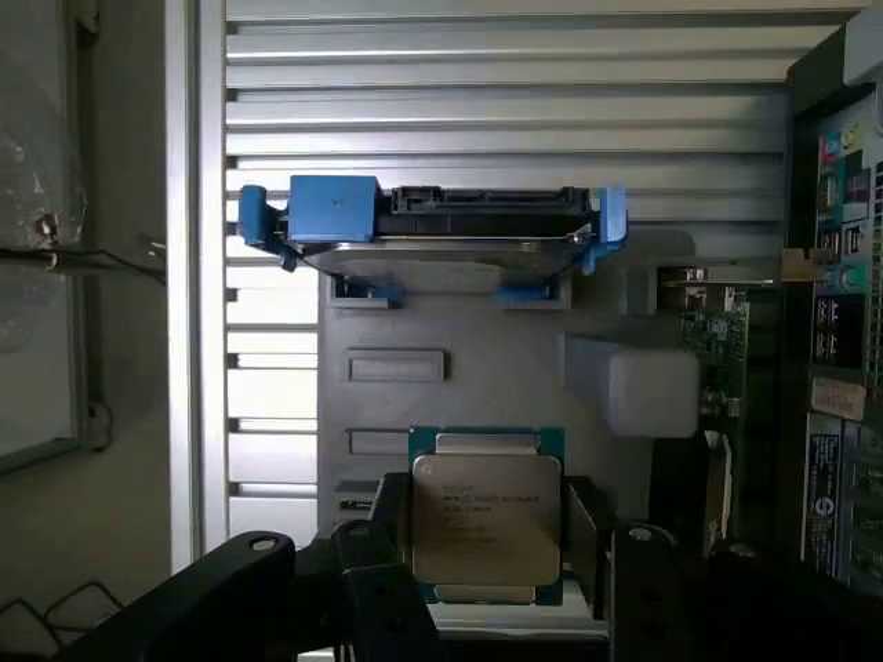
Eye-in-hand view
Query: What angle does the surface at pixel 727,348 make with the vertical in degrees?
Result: 10
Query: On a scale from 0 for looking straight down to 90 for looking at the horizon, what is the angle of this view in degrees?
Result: 3
